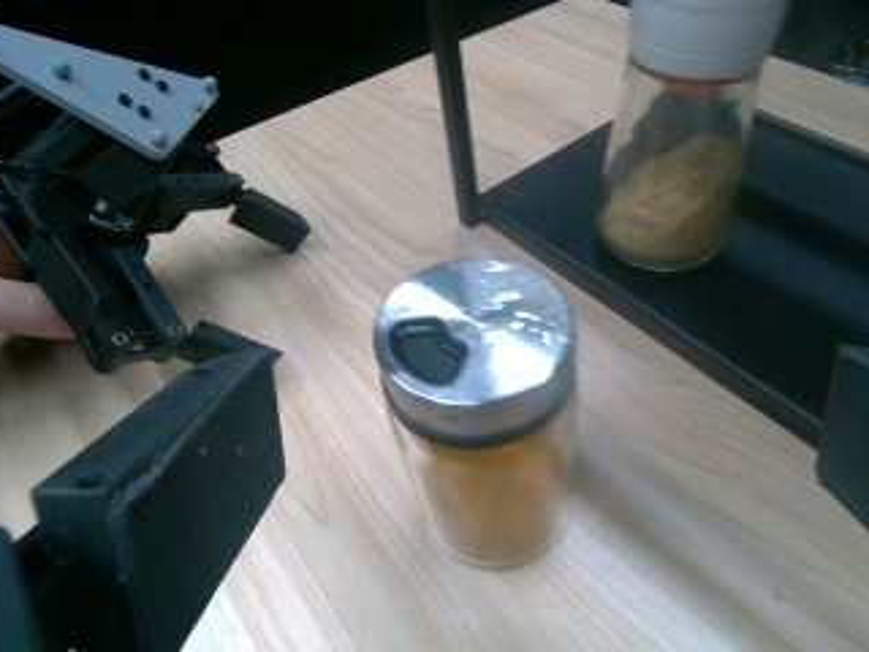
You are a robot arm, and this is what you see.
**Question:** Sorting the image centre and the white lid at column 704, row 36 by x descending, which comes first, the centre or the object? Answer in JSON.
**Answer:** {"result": "the object"}

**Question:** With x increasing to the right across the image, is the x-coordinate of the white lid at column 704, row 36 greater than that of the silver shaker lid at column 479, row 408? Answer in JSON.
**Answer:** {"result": "yes"}

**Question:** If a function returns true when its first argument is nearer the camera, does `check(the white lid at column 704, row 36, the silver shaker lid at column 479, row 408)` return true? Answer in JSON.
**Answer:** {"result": "no"}

